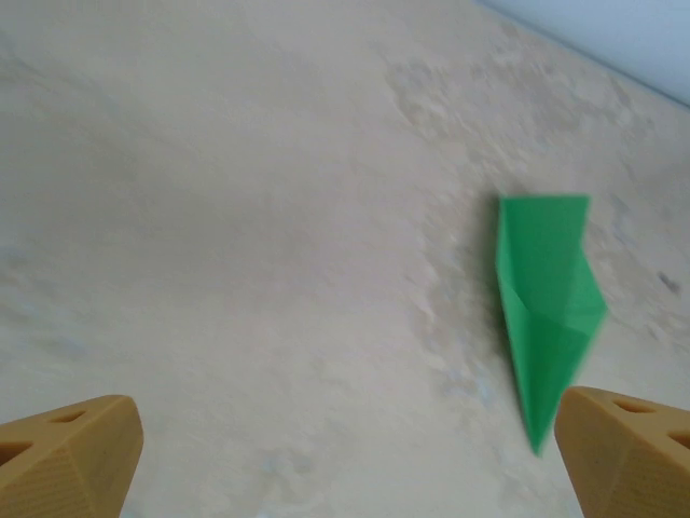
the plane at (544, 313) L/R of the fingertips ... right
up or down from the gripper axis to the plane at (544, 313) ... down
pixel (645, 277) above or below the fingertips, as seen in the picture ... above
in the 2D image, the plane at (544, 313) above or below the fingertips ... above
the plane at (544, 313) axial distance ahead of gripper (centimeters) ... 19.7
